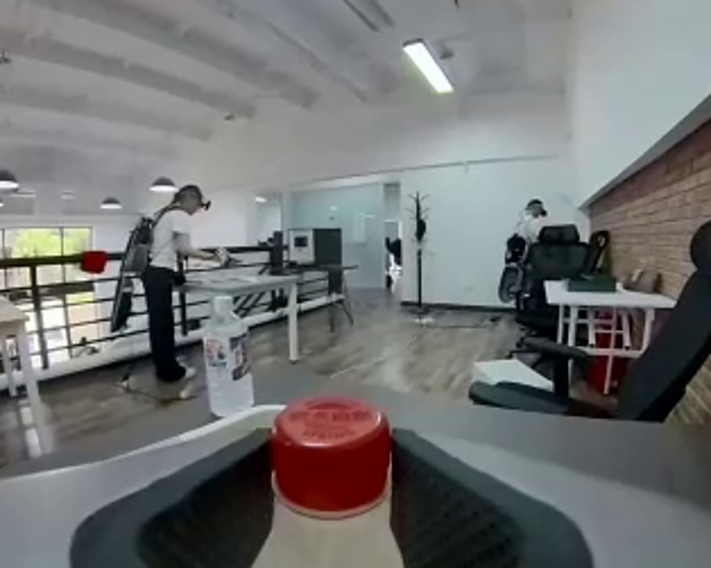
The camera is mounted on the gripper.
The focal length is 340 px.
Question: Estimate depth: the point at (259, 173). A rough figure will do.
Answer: From the viewpoint of this photo, the point at (259, 173) is 5.9m away.

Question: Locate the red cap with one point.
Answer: (331, 458)

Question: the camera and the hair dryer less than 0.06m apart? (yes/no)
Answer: I don't see any hair dryer in this image.

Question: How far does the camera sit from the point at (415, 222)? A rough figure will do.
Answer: Looking through the camera, the point at (415, 222) is about 5.0m away.

